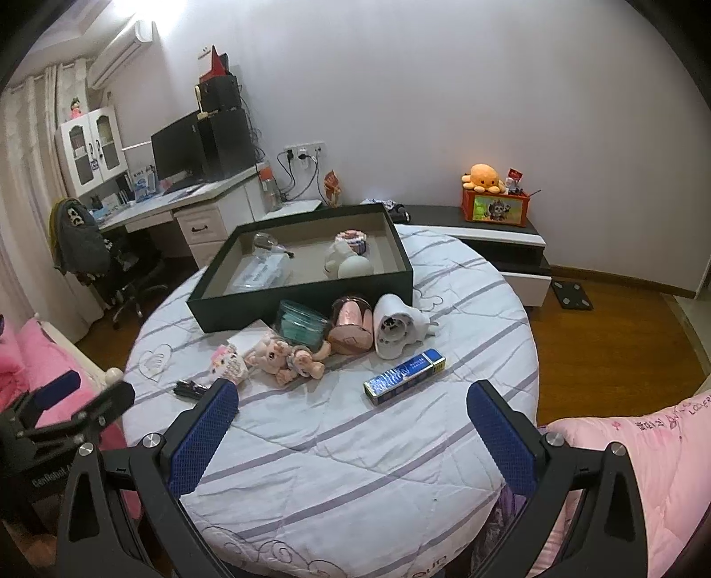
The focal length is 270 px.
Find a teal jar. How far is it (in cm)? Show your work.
Position in the image: (305, 329)
Endpoints: (276, 315), (326, 337)
Span in the image = sqrt((326 - 276)^2 + (337 - 315)^2) = 55 px
Actual span ≈ 5.5 cm
Distance from the camera = focal length * actual span / span in the image = 270 * 5.5 / 55 = 27.0 cm
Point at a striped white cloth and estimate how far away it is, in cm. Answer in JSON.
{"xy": [337, 453], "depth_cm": 19.4}
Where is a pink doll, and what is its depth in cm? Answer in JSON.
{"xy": [289, 358], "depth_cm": 24.3}
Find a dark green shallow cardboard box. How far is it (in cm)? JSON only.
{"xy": [307, 298], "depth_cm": 29.5}
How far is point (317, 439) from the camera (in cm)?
20.5
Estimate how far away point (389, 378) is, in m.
0.23
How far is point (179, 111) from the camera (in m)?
1.21
